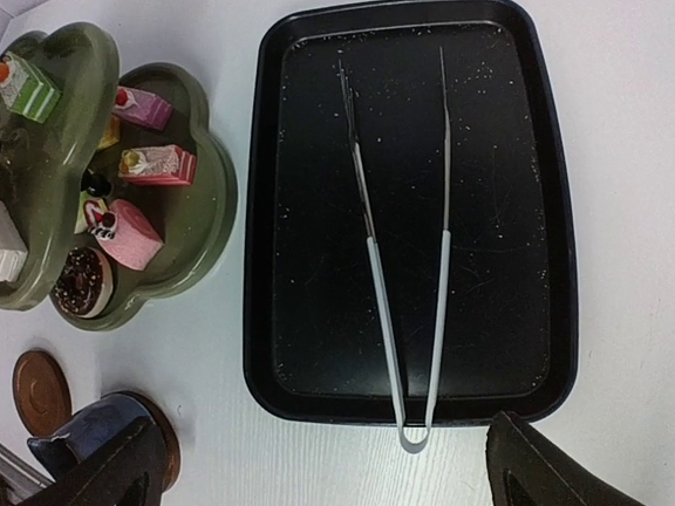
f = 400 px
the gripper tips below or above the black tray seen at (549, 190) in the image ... below
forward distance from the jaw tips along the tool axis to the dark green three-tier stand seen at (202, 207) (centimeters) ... 26
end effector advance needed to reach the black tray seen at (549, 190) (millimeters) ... 195
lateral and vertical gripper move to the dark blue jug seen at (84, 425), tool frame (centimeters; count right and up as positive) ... (-20, -17)
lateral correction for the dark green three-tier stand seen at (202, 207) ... left
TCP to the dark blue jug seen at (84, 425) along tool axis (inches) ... 4
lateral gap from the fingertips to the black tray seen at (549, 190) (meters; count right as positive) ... 0.17
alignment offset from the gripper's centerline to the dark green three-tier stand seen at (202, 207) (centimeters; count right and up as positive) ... (-11, -4)
